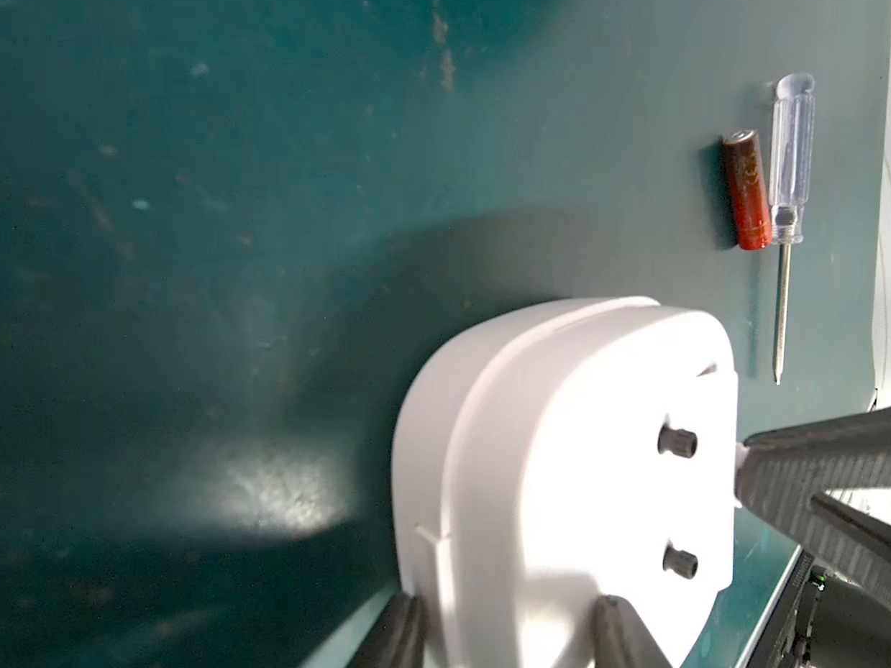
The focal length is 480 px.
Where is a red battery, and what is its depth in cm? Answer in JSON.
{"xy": [741, 149], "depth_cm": 19.2}
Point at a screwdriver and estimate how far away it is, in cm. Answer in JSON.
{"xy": [793, 113], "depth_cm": 23.1}
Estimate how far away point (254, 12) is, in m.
0.074
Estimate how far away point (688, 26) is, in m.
0.169
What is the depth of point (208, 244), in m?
0.073
